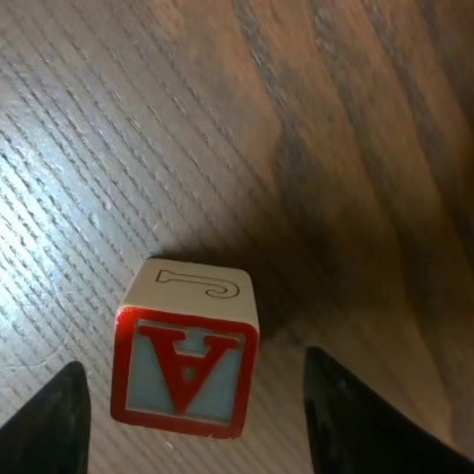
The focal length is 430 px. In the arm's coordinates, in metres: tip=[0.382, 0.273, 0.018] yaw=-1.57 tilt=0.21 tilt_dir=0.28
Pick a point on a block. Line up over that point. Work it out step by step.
Block: pixel (188, 329)
Going straight down, the gripper lands at: (181, 391)
Gap right in the picture ≈ 0.002 m
Gap up in the picture ≈ 0.017 m
Picture right, in the arm's axes = (cos(yaw), sin(yaw)) = (cos(-1.57), sin(-1.57)) = (0.001, -1.000)
Picture up, in the arm's axes = (-sin(yaw), cos(yaw)) = (1.000, 0.001)
Move = gap right × picture right + gap up × picture up = 0.002 × (0.001, -1.000) + 0.017 × (1.000, 0.001) = (0.017, -0.002) m
New position = tip + move = (0.382, 0.273) + (0.017, -0.002) = (0.399, 0.271) m
Length of the move = √(0.017² + (-0.002)²) = 0.017 m
Lined up before moving (within 0.02 m)? 0.017 < 0.02, so yes
